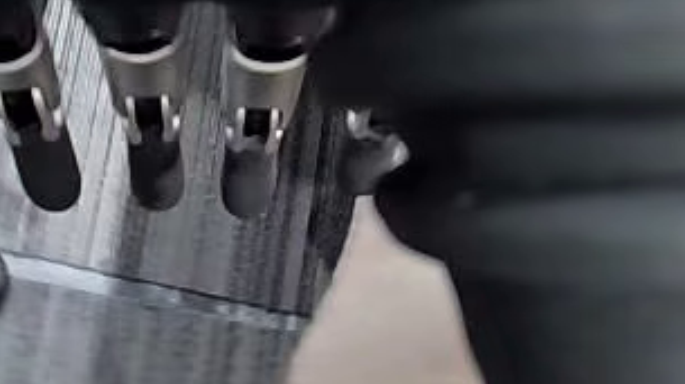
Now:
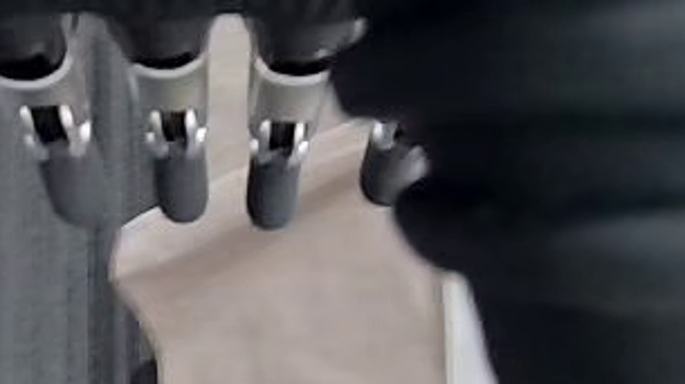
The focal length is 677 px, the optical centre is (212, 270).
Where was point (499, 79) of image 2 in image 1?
on the gripper
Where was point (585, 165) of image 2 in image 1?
on the gripper
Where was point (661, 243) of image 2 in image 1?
on the gripper
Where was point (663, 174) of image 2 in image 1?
on the gripper
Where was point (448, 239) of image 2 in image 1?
on the gripper
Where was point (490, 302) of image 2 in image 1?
on the gripper
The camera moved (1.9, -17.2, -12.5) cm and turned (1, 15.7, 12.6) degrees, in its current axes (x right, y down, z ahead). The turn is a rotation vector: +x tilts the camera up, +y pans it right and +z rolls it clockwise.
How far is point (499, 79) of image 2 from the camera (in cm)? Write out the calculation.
Same point in image 1: it moves with the camera, so can't triangulate
Depth by eye ≈ 5.4 cm
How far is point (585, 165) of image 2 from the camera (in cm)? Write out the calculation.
Same point in image 1: it moves with the camera, so can't triangulate
Depth by eye ≈ 5.4 cm
